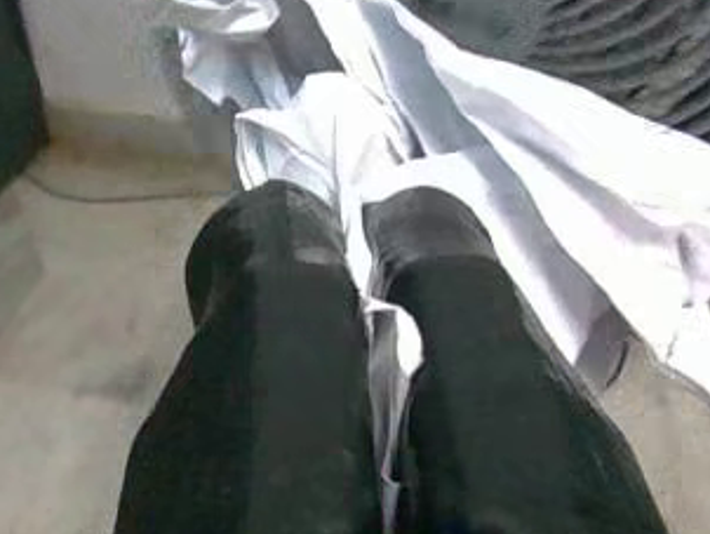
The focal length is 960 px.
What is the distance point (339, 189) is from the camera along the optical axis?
0.105 m

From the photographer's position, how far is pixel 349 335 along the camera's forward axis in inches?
2.72

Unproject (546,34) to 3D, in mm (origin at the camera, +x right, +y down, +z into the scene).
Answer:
(73, -89, 366)

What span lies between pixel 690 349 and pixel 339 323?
6.2cm

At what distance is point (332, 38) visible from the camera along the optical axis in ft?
0.392

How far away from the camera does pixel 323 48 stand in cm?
12.5

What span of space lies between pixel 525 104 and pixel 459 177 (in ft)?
0.040

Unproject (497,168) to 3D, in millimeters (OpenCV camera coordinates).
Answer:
(17, -12, 119)

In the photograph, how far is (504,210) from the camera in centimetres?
11.5

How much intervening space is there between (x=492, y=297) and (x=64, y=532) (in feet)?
3.184

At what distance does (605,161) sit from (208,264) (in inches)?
2.15

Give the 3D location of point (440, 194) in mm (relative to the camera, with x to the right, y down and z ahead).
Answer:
(9, -8, 102)

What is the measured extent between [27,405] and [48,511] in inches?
5.83

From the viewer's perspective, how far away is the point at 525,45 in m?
0.367

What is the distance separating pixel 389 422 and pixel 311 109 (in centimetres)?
5.7

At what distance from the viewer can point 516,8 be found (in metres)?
0.361

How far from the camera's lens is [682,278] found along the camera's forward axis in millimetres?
116

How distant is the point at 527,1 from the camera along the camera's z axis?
360mm
